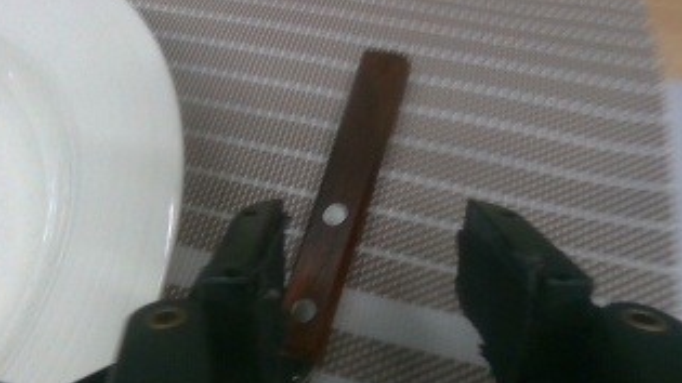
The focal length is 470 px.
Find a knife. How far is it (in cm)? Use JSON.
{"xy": [375, 96], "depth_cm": 14.5}
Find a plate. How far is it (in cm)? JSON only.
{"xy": [24, 143], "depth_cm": 13.9}
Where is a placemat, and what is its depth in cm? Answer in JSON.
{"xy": [531, 133], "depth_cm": 14.6}
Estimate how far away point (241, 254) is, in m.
0.08
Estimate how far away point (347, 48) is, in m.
0.17
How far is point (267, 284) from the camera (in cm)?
8.0
